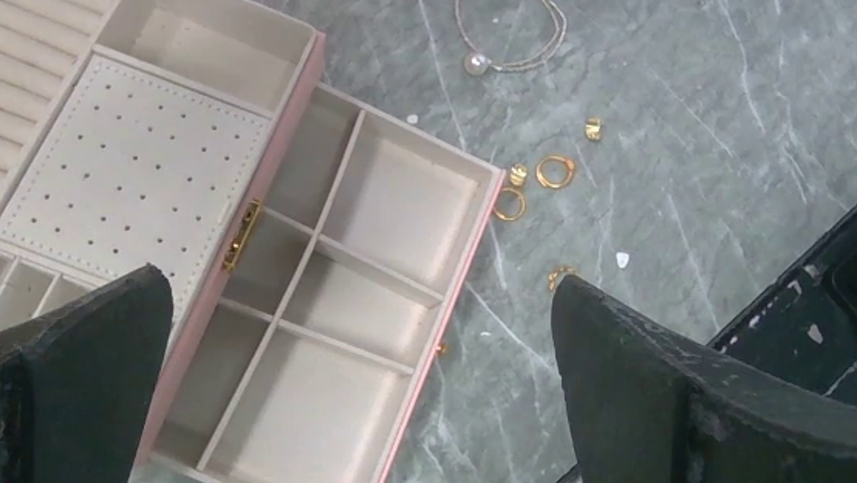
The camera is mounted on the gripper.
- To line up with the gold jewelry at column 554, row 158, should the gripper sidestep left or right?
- right
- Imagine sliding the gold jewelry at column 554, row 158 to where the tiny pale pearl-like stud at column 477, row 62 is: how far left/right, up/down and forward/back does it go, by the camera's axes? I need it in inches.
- left: 2.0 inches, then up: 2.5 inches, then forward: 0.1 inches
